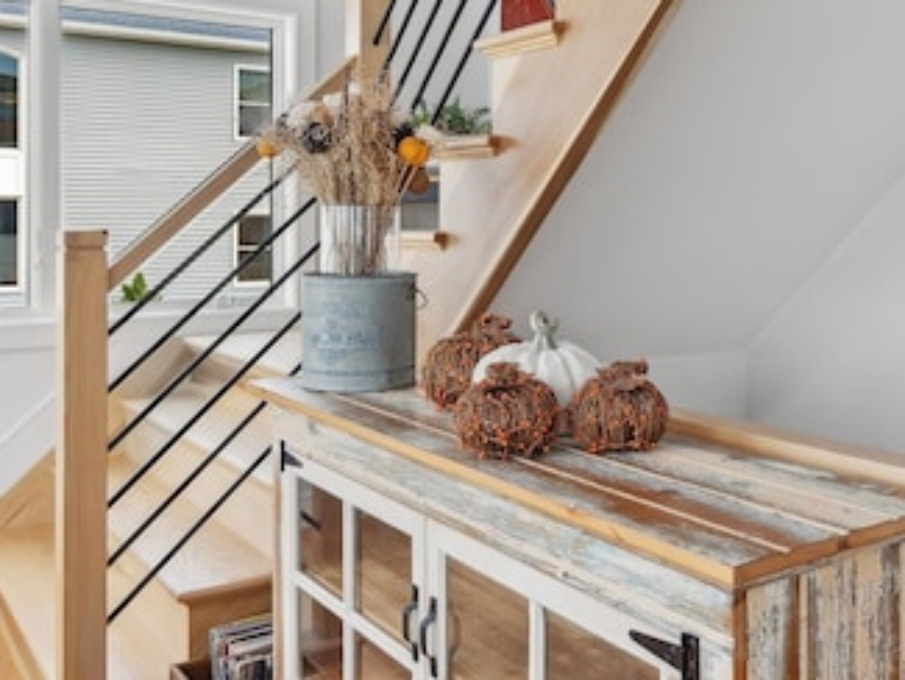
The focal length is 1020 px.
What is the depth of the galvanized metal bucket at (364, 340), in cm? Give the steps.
Opposite edges: (356, 274), (356, 394)
Actual size ≈ 21.1 cm
Size in pixels = 394 - 274 = 120 px
Distance from the camera = focal length * actual size / size in pixels = 1020 * 21.1 / 120 = 179.3 cm
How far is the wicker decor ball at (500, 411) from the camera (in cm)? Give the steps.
Opposite edges: (453, 411), (561, 411)
Actual size ≈ 14.3 cm
Size in pixels = 561 - 453 = 108 px
Distance from the camera = focal length * actual size / size in pixels = 1020 * 14.3 / 108 = 135.1 cm
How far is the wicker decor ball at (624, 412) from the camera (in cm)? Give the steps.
Opposite edges: (565, 413), (669, 413)
Actual size ≈ 14.2 cm
Size in pixels = 669 - 565 = 104 px
Distance from the camera = focal length * actual size / size in pixels = 1020 * 14.2 / 104 = 139.3 cm
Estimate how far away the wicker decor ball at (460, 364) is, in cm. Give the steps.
Opposite edges: (505, 316), (426, 398)
Actual size ≈ 18.4 cm
Size in pixels = sqrt((505 - 426)^2 + (398 - 316)^2) = 114 px
Distance from the camera = focal length * actual size / size in pixels = 1020 * 18.4 / 114 = 164.6 cm
